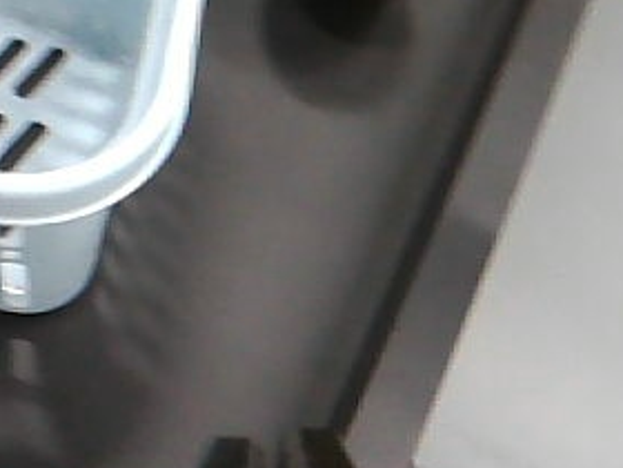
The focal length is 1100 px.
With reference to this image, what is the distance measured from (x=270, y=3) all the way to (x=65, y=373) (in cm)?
20.9

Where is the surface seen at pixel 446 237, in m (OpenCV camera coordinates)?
(0.051, 0.001, 0.414)

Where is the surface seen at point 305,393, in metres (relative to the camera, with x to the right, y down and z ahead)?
(-0.002, 0.065, 0.446)

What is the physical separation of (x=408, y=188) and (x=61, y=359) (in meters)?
0.174

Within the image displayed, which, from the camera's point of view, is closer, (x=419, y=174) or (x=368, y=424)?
(x=368, y=424)

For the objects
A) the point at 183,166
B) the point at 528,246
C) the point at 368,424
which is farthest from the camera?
the point at 528,246

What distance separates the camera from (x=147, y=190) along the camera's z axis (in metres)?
0.472

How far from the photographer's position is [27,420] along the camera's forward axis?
1.364ft

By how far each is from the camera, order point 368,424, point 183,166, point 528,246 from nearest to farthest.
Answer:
point 368,424, point 183,166, point 528,246

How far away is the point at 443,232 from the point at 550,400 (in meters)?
0.896

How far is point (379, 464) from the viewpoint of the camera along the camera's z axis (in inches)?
14.58

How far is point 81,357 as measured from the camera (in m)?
0.432

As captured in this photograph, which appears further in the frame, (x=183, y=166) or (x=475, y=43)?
(x=475, y=43)

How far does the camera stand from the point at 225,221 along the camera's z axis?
473 mm

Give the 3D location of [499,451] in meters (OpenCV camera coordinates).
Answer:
(0.190, 0.219, 1.115)

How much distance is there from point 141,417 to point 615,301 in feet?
3.657

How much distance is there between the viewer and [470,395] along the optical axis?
1.252m

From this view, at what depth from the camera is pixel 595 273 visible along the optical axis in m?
1.458

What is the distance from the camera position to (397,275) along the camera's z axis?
1.533 feet

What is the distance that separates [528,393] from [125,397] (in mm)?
916

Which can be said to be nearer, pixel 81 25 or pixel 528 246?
pixel 81 25

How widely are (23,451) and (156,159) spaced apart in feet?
0.485

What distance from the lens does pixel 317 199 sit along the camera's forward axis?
48.8 centimetres
